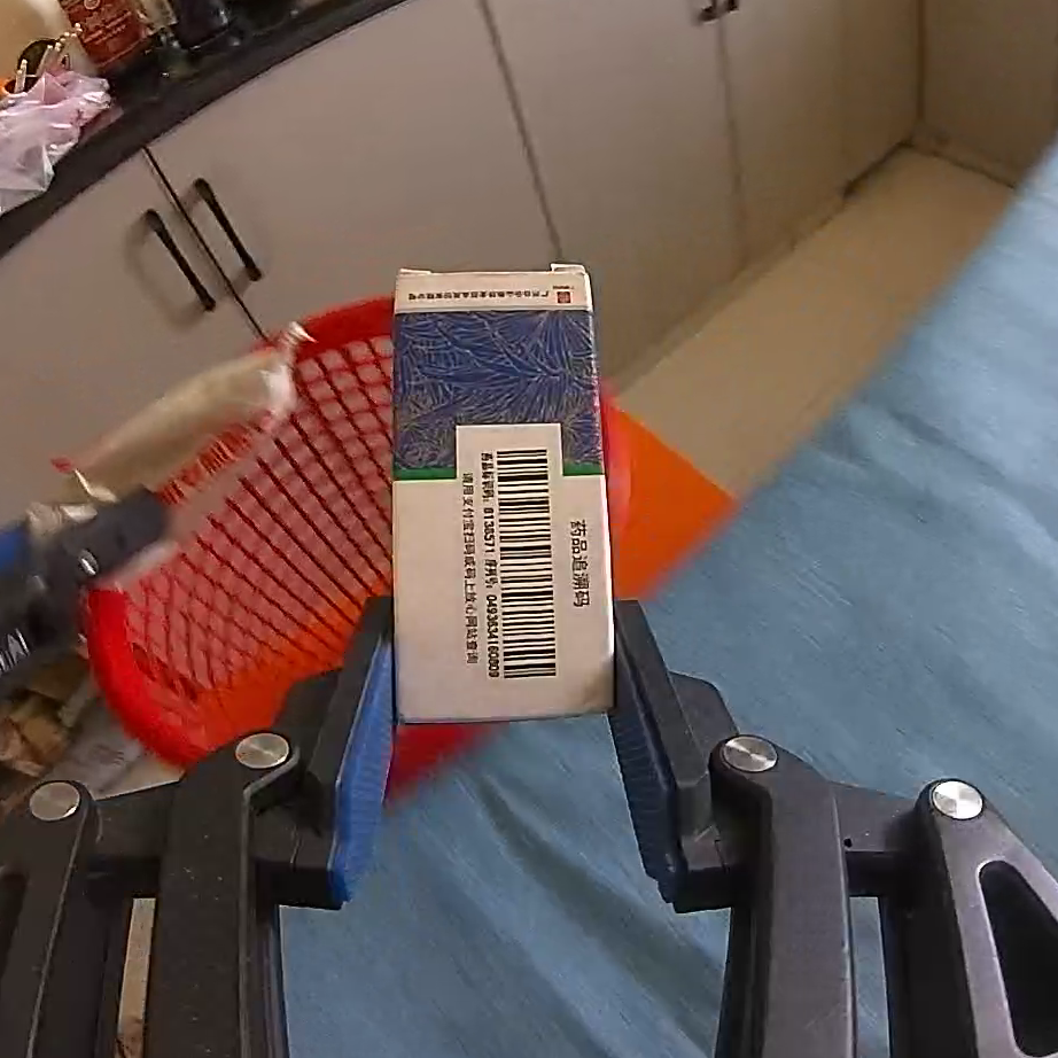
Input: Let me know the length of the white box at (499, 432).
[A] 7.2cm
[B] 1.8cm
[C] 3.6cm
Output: A
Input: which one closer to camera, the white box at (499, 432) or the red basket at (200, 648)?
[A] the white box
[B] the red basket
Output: A
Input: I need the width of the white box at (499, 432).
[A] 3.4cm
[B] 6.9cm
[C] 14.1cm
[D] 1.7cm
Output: A
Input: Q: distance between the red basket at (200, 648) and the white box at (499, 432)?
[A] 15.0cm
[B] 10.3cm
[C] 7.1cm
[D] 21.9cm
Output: D
